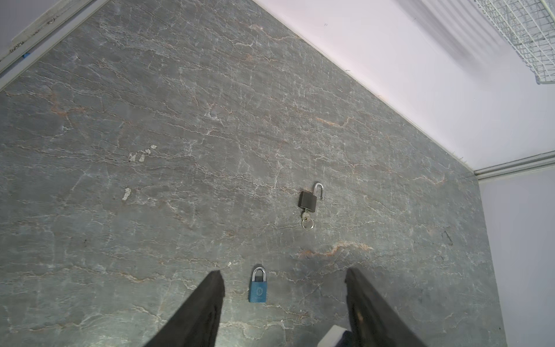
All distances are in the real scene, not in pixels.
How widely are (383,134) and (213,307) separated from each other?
57.1 centimetres

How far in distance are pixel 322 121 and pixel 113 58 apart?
38.3 cm

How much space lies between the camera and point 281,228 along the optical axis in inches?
13.15

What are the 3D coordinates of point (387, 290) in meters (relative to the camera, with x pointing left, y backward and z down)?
(-0.221, -0.393, 0.219)

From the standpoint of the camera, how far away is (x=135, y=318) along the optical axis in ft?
0.76

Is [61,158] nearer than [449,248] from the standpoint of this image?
Yes

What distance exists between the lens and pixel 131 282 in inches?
9.34

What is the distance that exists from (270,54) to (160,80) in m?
0.23

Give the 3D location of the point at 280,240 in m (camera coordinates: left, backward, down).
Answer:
(-0.005, -0.328, 0.104)

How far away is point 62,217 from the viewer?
0.747 feet

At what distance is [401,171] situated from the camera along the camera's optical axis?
0.52 meters

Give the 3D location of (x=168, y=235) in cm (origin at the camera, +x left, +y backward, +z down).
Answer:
(14.5, -26.5, 7.7)

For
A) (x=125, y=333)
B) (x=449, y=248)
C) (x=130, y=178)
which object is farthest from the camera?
(x=449, y=248)

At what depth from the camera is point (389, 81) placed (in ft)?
1.83

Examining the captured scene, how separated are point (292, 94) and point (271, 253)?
307mm

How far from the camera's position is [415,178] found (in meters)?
0.54

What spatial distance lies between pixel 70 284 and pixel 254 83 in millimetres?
377

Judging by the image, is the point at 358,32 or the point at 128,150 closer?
the point at 128,150

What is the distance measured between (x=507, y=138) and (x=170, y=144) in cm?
94.3

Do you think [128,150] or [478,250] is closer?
[128,150]

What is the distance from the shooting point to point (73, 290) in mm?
216

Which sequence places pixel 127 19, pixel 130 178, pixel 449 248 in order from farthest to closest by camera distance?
1. pixel 449 248
2. pixel 127 19
3. pixel 130 178

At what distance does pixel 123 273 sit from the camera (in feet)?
0.78
